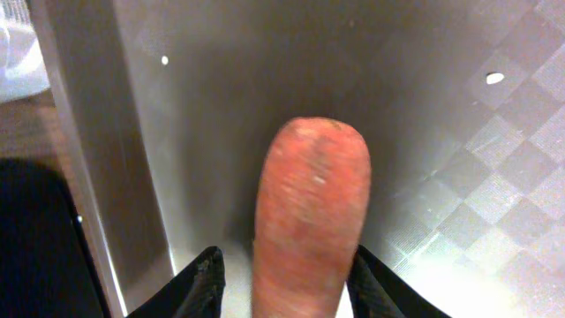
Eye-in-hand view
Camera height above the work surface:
3.4 inches
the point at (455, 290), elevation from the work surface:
0.0 inches
